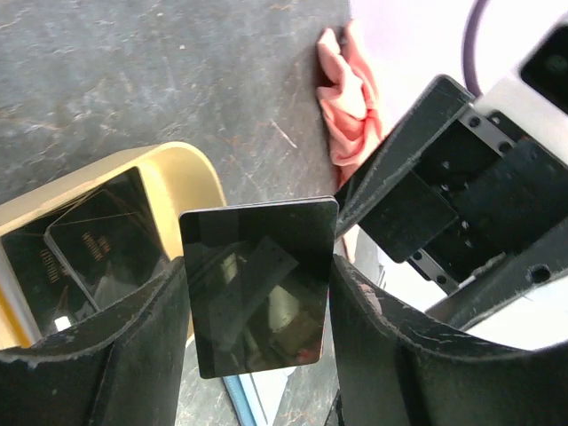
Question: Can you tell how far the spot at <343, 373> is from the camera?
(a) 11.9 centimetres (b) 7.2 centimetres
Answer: (a) 11.9 centimetres

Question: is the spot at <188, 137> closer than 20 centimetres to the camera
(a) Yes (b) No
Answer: (b) No

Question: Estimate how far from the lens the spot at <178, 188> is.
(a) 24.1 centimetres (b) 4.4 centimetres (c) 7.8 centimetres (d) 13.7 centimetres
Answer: (a) 24.1 centimetres

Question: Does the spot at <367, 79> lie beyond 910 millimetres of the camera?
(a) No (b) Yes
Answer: (a) No

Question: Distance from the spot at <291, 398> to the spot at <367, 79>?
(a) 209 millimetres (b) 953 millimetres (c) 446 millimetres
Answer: (c) 446 millimetres

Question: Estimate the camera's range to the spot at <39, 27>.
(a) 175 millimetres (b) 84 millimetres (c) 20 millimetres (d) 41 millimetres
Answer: (a) 175 millimetres

